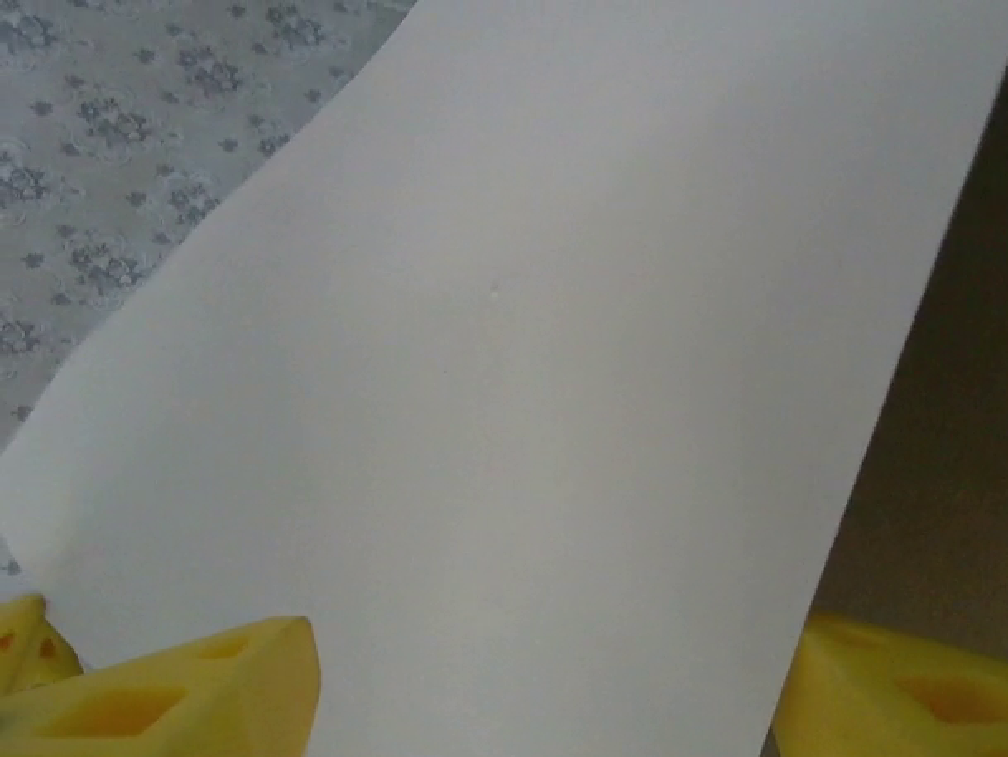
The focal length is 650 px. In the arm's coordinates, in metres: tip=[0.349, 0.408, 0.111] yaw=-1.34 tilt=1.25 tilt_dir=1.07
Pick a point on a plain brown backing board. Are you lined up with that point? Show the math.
Plain brown backing board: pixel (947, 545)
Going straight down, the gripper lands at: (938, 612)
Error right in the image ≈ 0.004 m
Error up in the image ≈ 0.012 m
Image right, in the arm's axes = (cos(yaw), sin(yaw)) = (cos(-1.34), sin(-1.34)) = (0.229, -0.973)
Image up, in the arm's axes = (-sin(yaw), cos(yaw)) = (0.973, 0.229)
Move = error right × image right + error up × image up = 0.004 × (0.229, -0.973) + 0.012 × (0.973, 0.229) = (0.013, -0.001) m
Goal = tip + move = (0.349, 0.408) + (0.013, -0.001) = (0.362, 0.407) m
Length of the move = √(0.013² + (-0.001)²) = 0.013 m
Lined up (within 0.02 m)? 0.013 < 0.02, so yes
